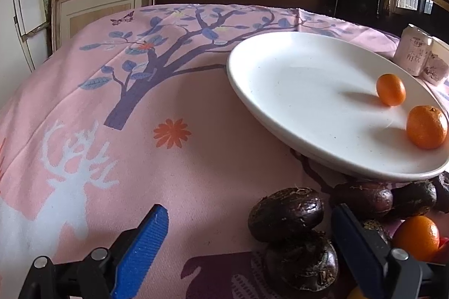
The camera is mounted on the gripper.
(1) Measure the white plate at pixel [309, 87] to the wrinkled dark fruit at pixel [284, 215], straight line.
A: 46 mm
B: 71 mm
C: 110 mm
D: 170 mm
Solution: D
(2) Which one is less deep in the scene, the wrinkled dark fruit at pixel [284, 215] or the pink patterned cloth?
A: the pink patterned cloth
B: the wrinkled dark fruit
Solution: B
(3) What's the end-to-end length of the wrinkled dark fruit at pixel [284, 215]?
A: 41 mm
B: 24 mm
C: 123 mm
D: 71 mm
Solution: A
(4) Tell which is farther away: the orange at pixel [427, 122] or the white plate.
A: the white plate
B: the orange
Solution: A
